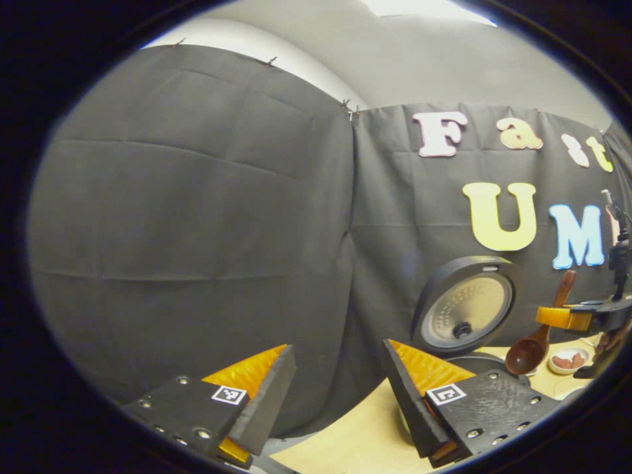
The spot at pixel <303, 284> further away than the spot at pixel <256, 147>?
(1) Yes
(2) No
(1) Yes
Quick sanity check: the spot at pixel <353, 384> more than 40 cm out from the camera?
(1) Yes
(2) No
(1) Yes
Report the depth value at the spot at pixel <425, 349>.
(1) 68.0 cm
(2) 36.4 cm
(2) 36.4 cm
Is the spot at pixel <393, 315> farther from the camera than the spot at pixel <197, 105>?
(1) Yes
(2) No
(1) Yes
